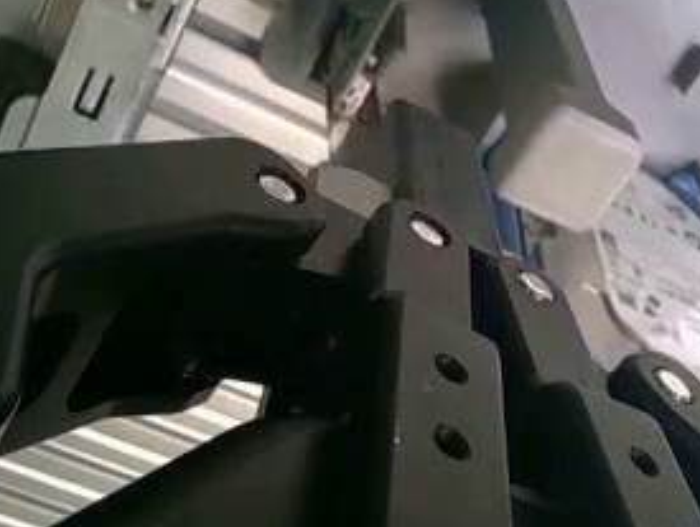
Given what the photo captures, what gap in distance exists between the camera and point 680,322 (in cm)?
30.8

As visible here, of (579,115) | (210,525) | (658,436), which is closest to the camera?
(210,525)

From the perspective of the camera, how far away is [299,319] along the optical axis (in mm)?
117

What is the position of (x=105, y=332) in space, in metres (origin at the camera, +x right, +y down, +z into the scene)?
(-0.024, 0.007, 0.101)

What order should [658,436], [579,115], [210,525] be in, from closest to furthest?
[210,525], [658,436], [579,115]

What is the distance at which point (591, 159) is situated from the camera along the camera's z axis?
235mm

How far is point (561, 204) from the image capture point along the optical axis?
0.24 m

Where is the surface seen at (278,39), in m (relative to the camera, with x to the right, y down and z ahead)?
(-0.026, -0.084, 0.371)

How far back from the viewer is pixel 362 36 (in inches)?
11.40

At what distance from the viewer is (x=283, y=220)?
0.11 meters

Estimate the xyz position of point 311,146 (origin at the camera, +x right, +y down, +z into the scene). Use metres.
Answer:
(-0.015, -0.047, 0.400)

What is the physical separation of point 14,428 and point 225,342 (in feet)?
0.09

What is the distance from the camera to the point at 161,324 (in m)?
0.11

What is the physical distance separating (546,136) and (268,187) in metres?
0.13

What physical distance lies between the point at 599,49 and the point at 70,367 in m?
0.30

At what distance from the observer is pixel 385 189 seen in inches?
5.53

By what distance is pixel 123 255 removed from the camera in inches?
3.72

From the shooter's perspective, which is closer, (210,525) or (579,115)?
(210,525)

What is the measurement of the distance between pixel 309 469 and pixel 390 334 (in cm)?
1.6

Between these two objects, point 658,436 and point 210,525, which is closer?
point 210,525

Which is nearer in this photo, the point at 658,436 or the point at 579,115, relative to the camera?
the point at 658,436

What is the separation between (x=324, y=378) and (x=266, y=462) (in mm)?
29

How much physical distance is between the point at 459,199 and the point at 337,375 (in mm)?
42
